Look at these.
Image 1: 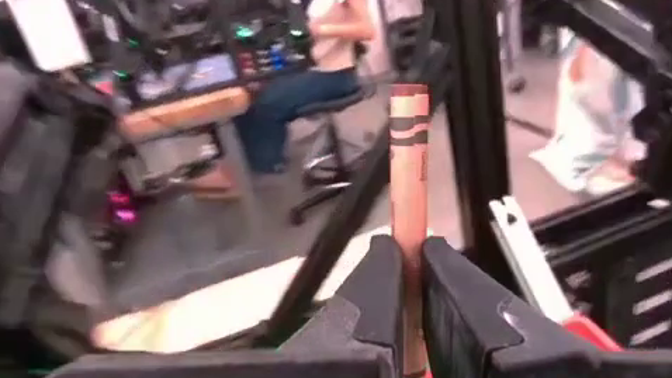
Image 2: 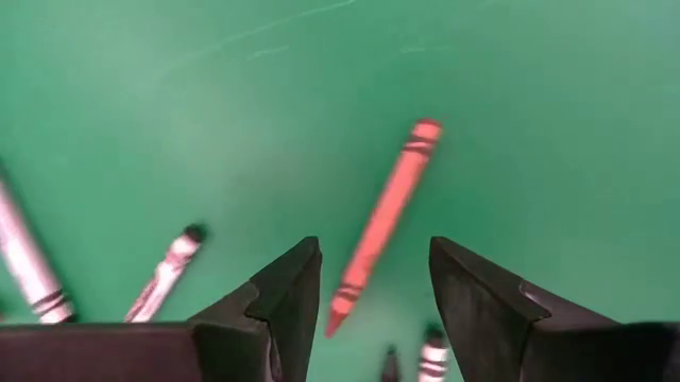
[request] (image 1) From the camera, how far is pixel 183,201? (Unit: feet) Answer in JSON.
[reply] {"value_ft": 7.7}
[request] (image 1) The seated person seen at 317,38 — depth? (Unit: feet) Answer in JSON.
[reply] {"value_ft": 5.5}
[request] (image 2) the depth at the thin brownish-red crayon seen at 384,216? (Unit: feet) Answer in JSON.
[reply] {"value_ft": 0.5}
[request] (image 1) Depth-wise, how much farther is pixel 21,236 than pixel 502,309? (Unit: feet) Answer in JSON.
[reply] {"value_ft": 0.8}
